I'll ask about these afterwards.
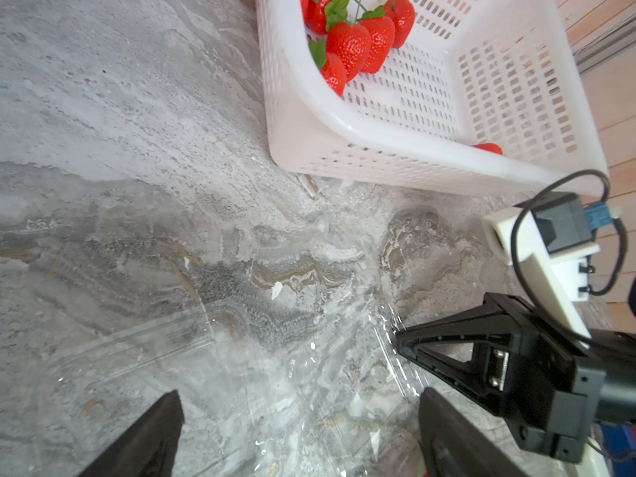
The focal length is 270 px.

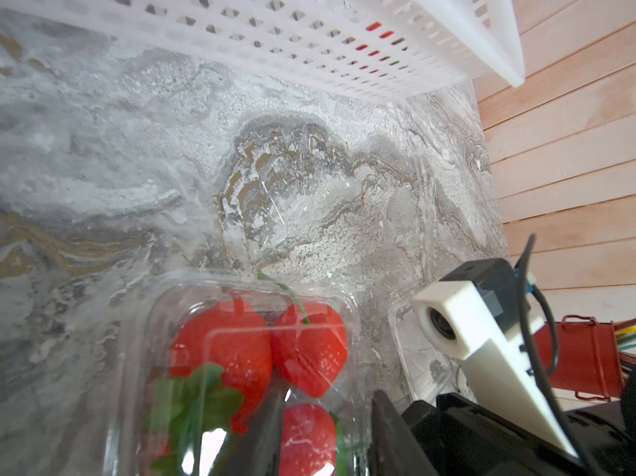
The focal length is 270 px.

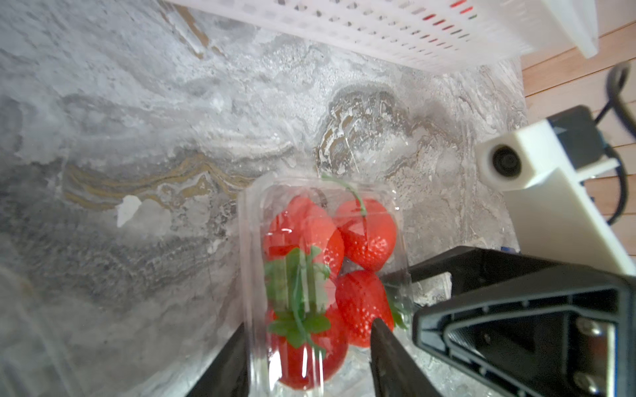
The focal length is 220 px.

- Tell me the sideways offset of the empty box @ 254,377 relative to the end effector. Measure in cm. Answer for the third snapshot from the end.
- It comes to 2.8cm left.
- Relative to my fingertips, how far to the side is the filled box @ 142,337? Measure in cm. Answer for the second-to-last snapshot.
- Looks like 7.3cm left.
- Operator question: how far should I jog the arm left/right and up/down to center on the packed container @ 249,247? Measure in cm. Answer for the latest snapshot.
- That's 3.3cm left and 1.5cm up.
